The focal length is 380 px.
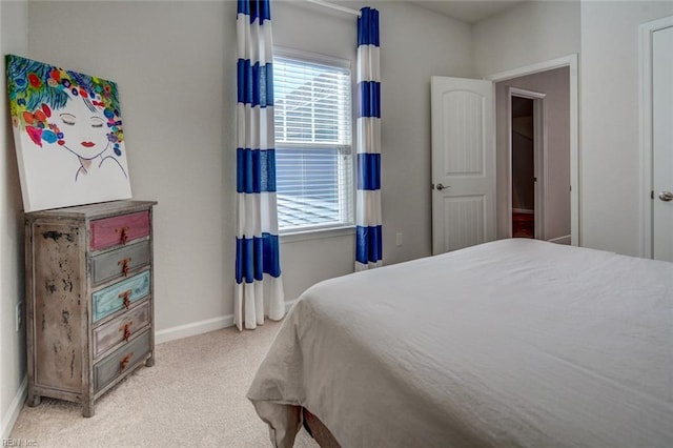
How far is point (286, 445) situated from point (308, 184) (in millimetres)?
2134

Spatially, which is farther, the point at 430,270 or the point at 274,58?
the point at 274,58

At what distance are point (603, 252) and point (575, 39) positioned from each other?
2417 mm

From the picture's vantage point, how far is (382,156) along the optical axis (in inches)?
137

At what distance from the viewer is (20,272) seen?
1806 millimetres

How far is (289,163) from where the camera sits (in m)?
3.04

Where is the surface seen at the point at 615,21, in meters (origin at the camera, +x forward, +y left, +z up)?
(2.67, -1.98, 1.44)

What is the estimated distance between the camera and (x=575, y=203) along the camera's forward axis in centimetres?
334

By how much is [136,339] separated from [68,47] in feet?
5.56

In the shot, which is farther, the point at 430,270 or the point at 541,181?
the point at 541,181

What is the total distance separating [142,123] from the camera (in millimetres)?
2387

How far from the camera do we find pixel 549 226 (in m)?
5.14

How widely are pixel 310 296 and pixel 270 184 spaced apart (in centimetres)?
156

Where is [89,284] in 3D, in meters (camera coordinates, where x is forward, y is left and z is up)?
(1.72, 1.13, -0.28)

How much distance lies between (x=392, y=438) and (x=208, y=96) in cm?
246

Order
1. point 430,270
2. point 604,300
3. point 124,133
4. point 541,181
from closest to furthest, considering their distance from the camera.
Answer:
point 604,300, point 430,270, point 124,133, point 541,181

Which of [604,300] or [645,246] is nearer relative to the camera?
[604,300]

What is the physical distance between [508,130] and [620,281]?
352 cm

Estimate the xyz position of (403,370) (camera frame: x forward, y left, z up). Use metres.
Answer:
(0.87, -0.15, -0.34)

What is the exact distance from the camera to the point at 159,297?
2.51 metres

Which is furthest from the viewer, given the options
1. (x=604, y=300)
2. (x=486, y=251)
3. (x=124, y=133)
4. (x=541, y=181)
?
(x=541, y=181)

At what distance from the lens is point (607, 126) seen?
2760mm

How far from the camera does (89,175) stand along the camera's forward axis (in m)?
2.01
